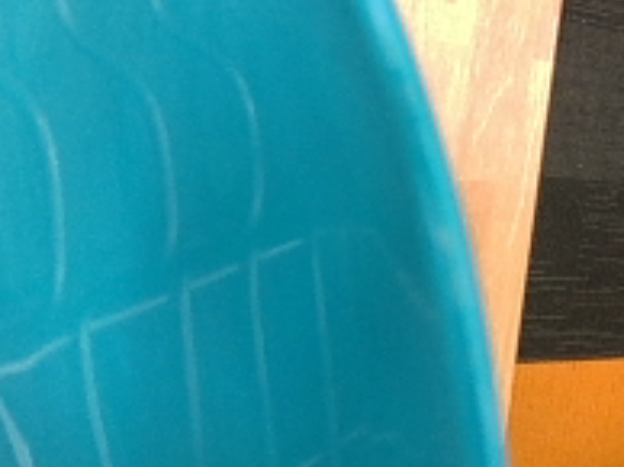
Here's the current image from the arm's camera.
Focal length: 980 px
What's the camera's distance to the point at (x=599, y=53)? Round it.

Around 130 centimeters.

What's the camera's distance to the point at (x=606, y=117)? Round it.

Around 132 centimeters.

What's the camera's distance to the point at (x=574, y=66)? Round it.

Around 128 centimeters.

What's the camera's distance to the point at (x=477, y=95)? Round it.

Around 33 centimeters.

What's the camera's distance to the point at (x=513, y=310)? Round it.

Around 36 centimeters.

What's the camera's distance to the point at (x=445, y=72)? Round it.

Around 32 centimeters.

